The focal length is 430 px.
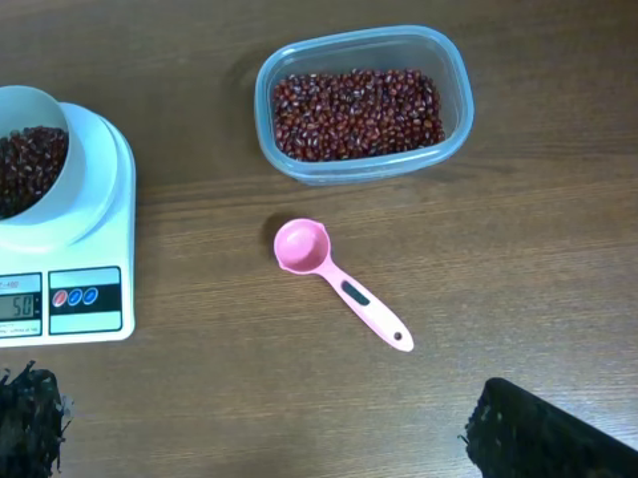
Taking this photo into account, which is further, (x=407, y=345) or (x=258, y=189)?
(x=258, y=189)

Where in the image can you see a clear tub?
(459, 104)

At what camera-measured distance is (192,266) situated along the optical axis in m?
0.379

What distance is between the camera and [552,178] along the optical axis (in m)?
0.396

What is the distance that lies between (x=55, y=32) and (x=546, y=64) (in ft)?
1.671

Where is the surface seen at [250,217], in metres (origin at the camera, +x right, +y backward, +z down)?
(-0.063, -0.390, -0.020)

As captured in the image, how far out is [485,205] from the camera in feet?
1.280

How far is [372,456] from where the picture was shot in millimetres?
340

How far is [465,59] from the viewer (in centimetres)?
42.8

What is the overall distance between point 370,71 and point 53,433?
1.186 ft

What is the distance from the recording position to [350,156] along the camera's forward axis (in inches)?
14.15

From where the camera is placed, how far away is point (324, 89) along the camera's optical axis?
1.217 ft

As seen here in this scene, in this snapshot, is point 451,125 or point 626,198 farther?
point 626,198

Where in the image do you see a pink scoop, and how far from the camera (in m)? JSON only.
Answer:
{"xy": [336, 271], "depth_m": 0.356}

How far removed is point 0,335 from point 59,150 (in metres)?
0.171

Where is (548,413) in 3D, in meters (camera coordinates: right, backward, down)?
(0.039, -0.079, 0.030)

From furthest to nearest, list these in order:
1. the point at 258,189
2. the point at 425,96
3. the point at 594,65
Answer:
1. the point at 594,65
2. the point at 258,189
3. the point at 425,96

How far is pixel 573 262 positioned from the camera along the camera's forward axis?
37.7cm

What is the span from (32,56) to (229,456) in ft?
1.505
